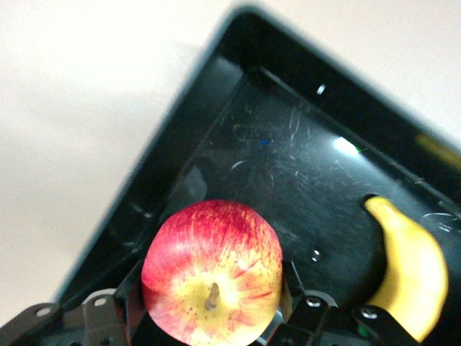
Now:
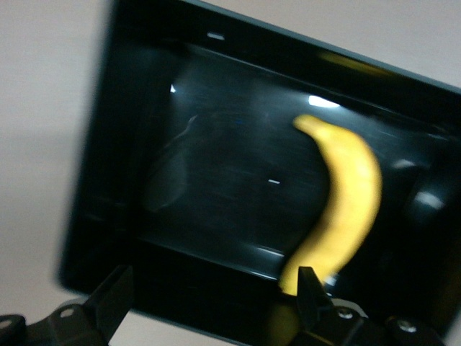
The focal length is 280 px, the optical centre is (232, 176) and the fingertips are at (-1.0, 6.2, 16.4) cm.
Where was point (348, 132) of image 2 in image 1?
[424, 230]
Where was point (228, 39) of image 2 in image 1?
[329, 94]
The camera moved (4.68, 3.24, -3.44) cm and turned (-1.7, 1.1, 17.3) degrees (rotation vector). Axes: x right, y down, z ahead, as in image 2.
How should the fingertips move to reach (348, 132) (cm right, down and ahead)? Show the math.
Same point in image 1: (424, 230)
Lens distortion: small
Corrected for the turn = (424, 230) rotated by (1.7, -1.1, -17.3) degrees = (422, 163)
Parallax in x = 422 − 348 = 74 px
Pixels from centre = 422 − 232 = 190 px
Depth = (focal length × move right − pixels from centre × move ahead) ÷ parallax = (280 × 4.68 − 190 × (-3.44)) ÷ 74 = (1310.4 − (-653.6)) ÷ 74 = 1964 ÷ 74 = 26.5 cm
Right of the camera = (x − centre x) × depth ÷ focal length = (348 − 232) × 26.5 ÷ 280 = 11.0 cm
Down from the camera = (y − centre y) × depth ÷ focal length = (132 − 176) × 26.5 ÷ 280 = -4.2 cm
Offset = (right, down, depth) − fingertips = (11.0, -4.2, 26.5) − (-1.0, 6.2, 16.4) = (12.0, -10.4, 10.1) cm
Is that point where the fingertips would close? no
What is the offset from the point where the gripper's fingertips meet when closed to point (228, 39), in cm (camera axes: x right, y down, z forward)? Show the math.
Same point in image 1: (329, 94)
Lens distortion: small
Corrected for the turn = (329, 94) rotated by (1.7, -1.1, -17.3) degrees = (294, 61)
Parallax in x = 294 − 228 = 66 px
Pixels from centre = 294 − 232 = 62 px
Depth = (focal length × move right − pixels from centre × move ahead) ÷ parallax = (280 × 4.68 − 62 × (-3.44)) ÷ 66 = (1310.4 − (-213.28)) ÷ 66 = 1523.68 ÷ 66 = 23.1 cm
Right of the camera = (x − centre x) × depth ÷ focal length = (228 − 232) × 23.1 ÷ 280 = -0.3 cm
Down from the camera = (y − centre y) × depth ÷ focal length = (39 − 176) × 23.1 ÷ 280 = -11.3 cm
Offset = (right, down, depth) − fingertips = (-0.3, -11.3, 23.1) − (-1.0, 6.2, 16.4) = (0.7, -17.5, 6.7) cm
Is that point where the fingertips would close? no
